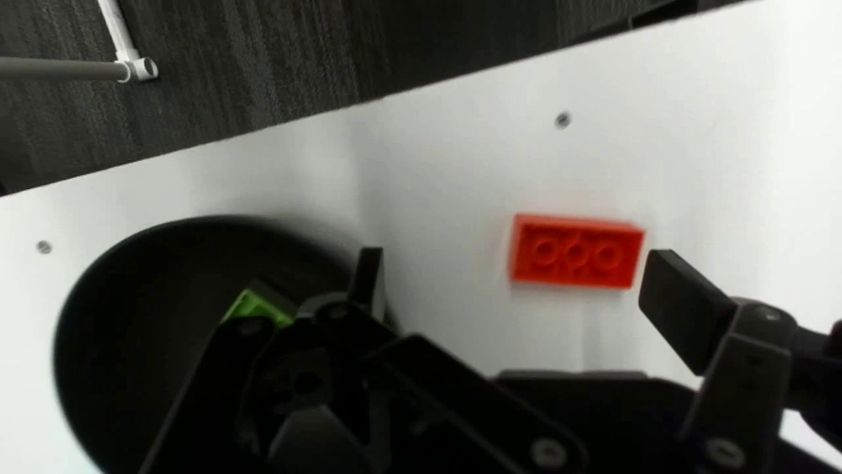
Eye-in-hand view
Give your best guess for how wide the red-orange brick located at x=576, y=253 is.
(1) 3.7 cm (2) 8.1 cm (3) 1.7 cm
1
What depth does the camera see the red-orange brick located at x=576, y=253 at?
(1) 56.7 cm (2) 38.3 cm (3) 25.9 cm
3
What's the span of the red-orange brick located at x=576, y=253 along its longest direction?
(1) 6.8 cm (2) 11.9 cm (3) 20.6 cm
1
